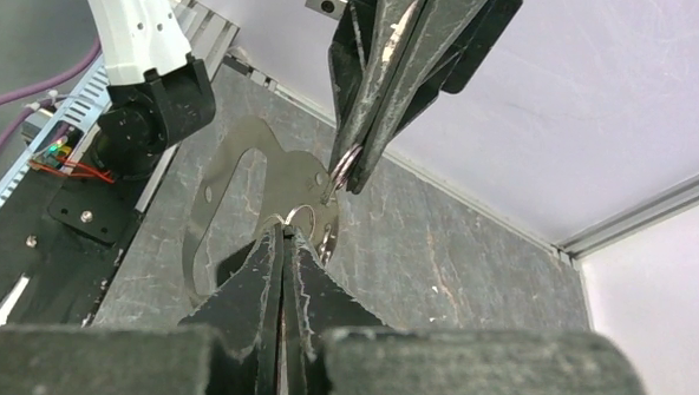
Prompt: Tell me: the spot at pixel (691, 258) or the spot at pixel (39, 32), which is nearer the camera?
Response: the spot at pixel (39, 32)

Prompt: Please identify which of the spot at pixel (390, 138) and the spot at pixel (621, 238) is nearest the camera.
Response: the spot at pixel (390, 138)

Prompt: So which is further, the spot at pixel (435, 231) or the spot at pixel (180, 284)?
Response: the spot at pixel (435, 231)

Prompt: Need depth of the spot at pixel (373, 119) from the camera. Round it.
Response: roughly 17 cm

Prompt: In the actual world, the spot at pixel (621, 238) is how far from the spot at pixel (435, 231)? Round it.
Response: roughly 38 cm

